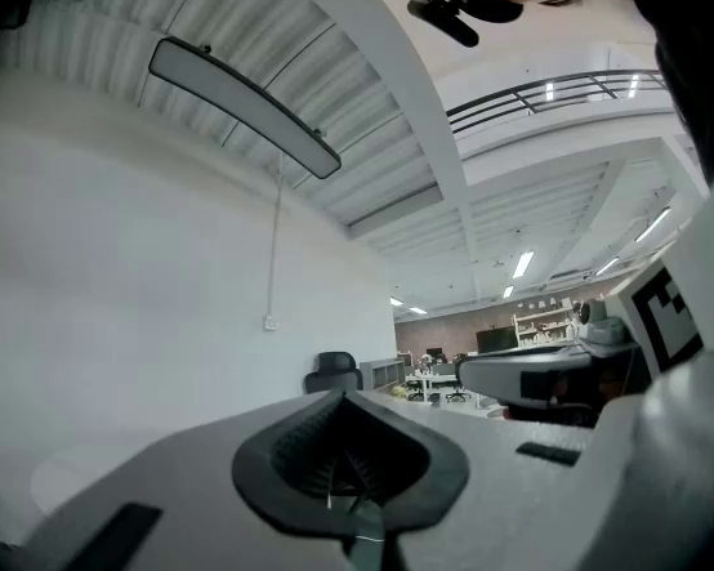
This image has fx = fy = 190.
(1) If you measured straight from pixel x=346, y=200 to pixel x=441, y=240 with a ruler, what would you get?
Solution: 171.4 cm
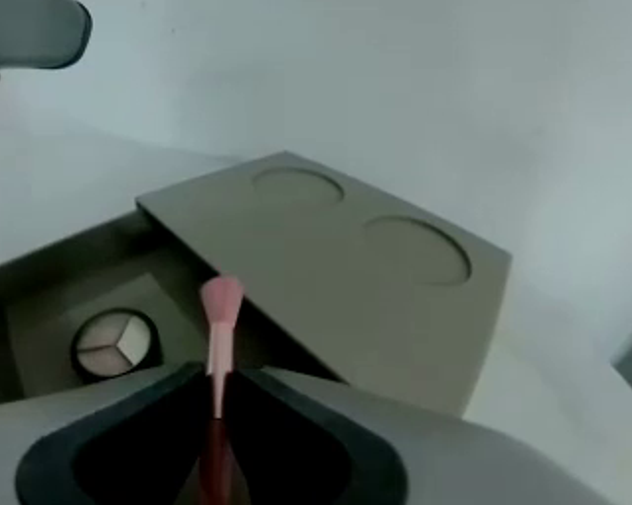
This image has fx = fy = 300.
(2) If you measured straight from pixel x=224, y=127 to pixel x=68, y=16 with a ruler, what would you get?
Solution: 33.4 cm
